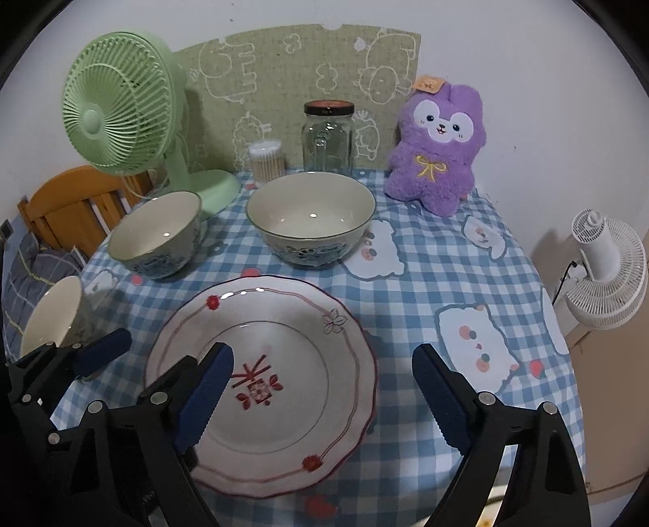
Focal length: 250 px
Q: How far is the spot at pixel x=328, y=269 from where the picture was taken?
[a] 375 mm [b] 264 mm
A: b
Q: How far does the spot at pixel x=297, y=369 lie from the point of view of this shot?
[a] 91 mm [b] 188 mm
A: b
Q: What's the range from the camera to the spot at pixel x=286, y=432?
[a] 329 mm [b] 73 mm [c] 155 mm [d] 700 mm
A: c
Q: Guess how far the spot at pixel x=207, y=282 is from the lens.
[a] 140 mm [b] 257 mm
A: b
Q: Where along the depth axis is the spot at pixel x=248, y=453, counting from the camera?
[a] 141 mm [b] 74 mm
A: a
